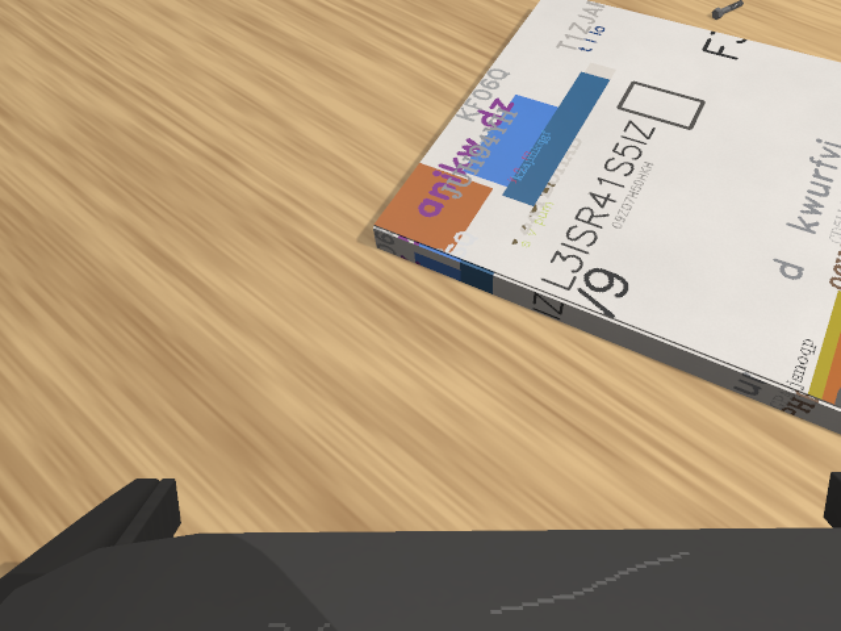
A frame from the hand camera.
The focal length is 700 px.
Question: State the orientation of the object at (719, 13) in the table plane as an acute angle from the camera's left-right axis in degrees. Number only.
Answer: 29

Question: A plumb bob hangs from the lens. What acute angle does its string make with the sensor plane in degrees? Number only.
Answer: 57

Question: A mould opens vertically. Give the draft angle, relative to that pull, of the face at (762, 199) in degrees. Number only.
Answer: 90

